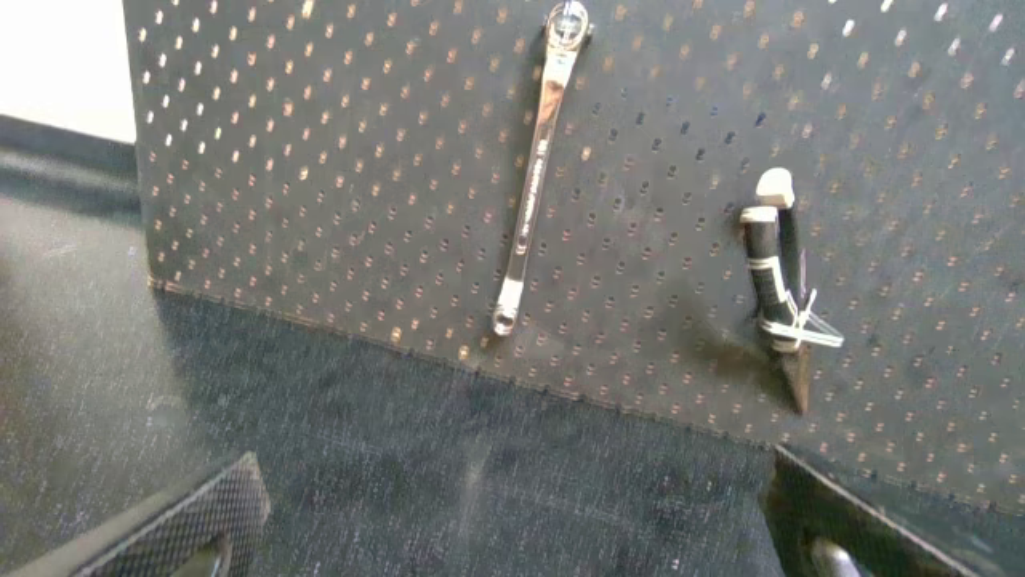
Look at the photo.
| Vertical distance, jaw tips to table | 6.4 inches. |
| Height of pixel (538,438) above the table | 0.0 inches. |
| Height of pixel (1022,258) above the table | 6.4 inches. |
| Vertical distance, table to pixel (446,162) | 5.7 inches. |
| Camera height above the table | 9.5 inches. |
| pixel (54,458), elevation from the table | 0.0 inches. |
